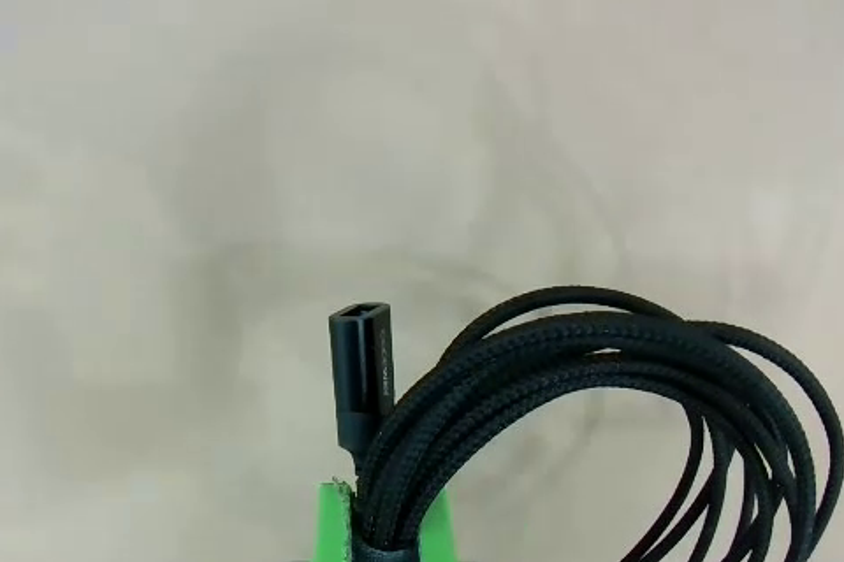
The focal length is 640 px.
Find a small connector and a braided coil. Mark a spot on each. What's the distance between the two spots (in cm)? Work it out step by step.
Small connector: pixel (359, 364), depth ≈ 13.7 cm
Braided coil: pixel (637, 417), depth ≈ 22.1 cm
Difference across the image ≈ 10.4 cm
Depth difference = 22.1 - 13.7 = 8.4 cm
Distance = √(difference across the image² + depth difference²) = √(10.4² + 8.4²) = 13.4 cm
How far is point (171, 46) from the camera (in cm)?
19.1
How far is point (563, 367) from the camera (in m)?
0.124
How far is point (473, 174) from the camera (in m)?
0.199
